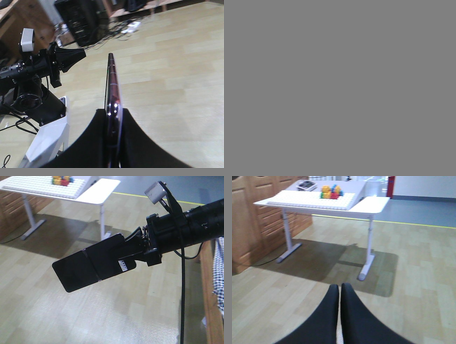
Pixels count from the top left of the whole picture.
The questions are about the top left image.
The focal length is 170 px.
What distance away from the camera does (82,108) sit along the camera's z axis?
157.2 centimetres

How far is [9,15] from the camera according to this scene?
67.81 inches

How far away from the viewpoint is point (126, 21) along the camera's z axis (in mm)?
2148

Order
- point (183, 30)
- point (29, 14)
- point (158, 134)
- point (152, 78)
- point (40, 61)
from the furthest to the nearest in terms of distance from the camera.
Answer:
point (29, 14), point (183, 30), point (152, 78), point (158, 134), point (40, 61)

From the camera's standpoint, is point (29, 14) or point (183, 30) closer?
point (183, 30)

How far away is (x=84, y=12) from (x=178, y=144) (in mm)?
1530

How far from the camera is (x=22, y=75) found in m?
0.414

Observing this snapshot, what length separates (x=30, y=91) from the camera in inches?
16.07

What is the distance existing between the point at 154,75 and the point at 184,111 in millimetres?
422

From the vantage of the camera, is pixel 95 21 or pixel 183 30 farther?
pixel 95 21

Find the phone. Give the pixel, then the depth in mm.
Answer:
(112, 87), 114 mm

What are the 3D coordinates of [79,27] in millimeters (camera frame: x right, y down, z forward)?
(-374, -572, 1971)

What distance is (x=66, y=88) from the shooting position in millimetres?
1807

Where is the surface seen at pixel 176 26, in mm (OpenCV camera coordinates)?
(680, -550, 1837)

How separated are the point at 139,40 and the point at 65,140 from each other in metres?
1.540

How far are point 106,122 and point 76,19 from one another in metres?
1.961

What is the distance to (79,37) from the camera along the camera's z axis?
6.773ft

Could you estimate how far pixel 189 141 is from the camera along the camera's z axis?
1117mm
